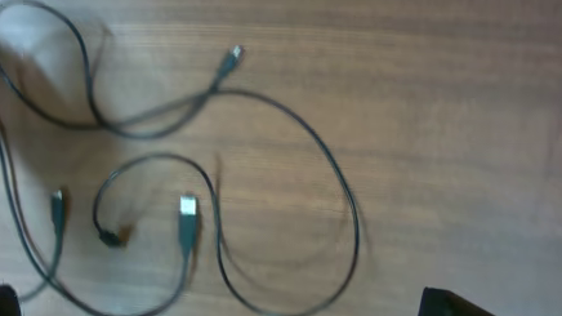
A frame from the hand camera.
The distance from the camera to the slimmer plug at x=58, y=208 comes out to 35.5 centimetres.
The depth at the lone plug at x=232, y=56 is 34.8 centimetres.
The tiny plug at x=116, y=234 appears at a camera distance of 36.0 centimetres.
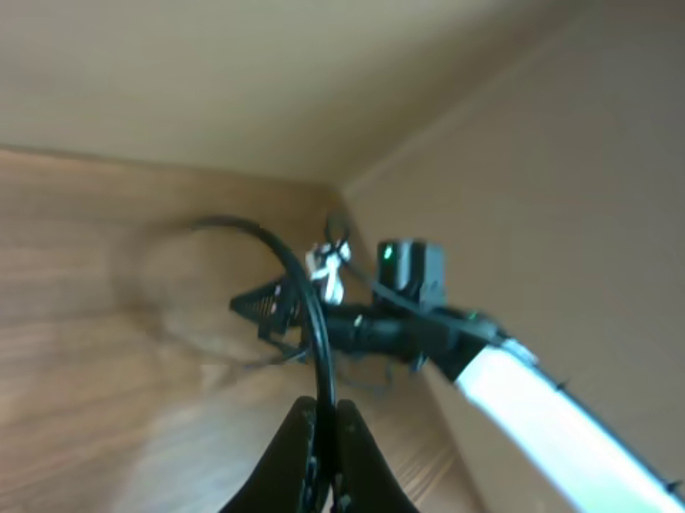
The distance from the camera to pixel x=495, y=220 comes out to 89.5 centimetres.
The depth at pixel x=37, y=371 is 46.8 centimetres.
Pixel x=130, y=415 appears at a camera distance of 51.5 centimetres.
